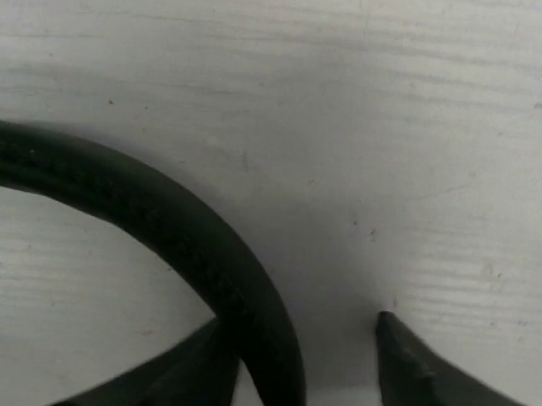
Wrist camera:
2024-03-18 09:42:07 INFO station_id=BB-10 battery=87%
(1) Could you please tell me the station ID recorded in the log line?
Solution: The station ID is BB-10.
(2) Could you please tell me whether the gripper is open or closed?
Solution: The gripper is open.
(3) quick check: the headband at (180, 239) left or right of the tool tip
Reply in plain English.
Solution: Confirmed: left.
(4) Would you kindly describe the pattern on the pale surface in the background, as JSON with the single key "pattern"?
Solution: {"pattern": "wood grain"}
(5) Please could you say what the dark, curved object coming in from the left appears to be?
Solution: A curved band, possibly a headband
